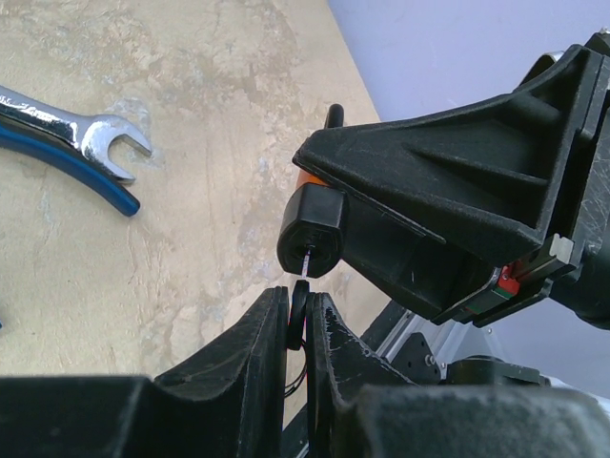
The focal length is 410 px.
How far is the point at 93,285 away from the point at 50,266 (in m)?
0.027

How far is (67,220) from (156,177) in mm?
72

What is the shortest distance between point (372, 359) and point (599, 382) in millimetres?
679

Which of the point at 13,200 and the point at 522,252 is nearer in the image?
the point at 522,252

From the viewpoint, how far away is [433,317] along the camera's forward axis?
7.39 inches

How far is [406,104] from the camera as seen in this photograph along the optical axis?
0.597 meters

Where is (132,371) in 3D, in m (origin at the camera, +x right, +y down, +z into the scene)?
(-0.113, 0.093, 0.270)

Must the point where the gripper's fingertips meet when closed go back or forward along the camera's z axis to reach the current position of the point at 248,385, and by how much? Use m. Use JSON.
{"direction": "back", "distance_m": 0.079}

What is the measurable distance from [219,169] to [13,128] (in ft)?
0.495

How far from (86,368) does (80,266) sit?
63 millimetres

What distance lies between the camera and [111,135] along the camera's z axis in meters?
0.290

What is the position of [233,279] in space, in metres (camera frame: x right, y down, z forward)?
(-0.059, 0.041, 0.341)

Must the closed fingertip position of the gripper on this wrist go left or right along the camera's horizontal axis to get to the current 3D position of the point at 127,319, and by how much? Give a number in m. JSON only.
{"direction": "left", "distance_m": 0.116}

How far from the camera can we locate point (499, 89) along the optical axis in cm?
51.5

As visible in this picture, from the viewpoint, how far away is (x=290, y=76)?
0.455m

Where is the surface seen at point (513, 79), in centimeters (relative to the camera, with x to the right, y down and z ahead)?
(26.1, -18.7, 50.3)

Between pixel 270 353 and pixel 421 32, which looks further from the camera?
pixel 421 32

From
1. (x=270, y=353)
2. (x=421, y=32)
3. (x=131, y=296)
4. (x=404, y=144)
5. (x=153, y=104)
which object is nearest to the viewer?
(x=270, y=353)

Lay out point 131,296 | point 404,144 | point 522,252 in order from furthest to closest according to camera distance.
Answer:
1. point 131,296
2. point 404,144
3. point 522,252

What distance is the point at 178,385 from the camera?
6.6 centimetres

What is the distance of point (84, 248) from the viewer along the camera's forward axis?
267 millimetres

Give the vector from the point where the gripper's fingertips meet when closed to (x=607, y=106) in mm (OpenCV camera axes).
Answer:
(120, -73, 5)

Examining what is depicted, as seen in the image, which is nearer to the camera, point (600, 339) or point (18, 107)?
point (18, 107)

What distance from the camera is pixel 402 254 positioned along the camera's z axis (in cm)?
18.4

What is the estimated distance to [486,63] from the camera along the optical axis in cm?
51.3

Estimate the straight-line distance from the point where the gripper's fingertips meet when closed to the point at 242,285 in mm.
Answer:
205

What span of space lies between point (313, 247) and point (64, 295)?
0.616ft
